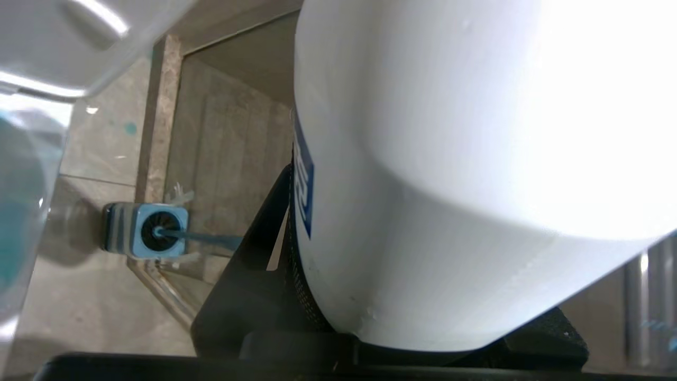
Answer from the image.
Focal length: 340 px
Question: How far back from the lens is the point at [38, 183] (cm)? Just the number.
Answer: 33.6

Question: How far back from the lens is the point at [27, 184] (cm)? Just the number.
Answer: 32.8

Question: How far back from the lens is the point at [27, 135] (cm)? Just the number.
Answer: 32.7

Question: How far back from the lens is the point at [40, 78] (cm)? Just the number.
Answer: 26.6

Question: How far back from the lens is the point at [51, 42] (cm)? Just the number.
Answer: 23.2

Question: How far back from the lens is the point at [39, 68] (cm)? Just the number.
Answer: 25.5

